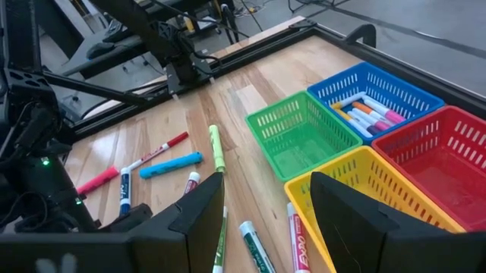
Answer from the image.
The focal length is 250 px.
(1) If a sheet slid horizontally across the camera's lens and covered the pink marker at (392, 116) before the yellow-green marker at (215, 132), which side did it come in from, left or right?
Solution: Right
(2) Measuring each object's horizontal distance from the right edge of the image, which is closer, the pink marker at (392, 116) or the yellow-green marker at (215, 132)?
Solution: The pink marker
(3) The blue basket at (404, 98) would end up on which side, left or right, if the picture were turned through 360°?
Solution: Right
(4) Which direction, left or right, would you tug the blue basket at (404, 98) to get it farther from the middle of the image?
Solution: Right
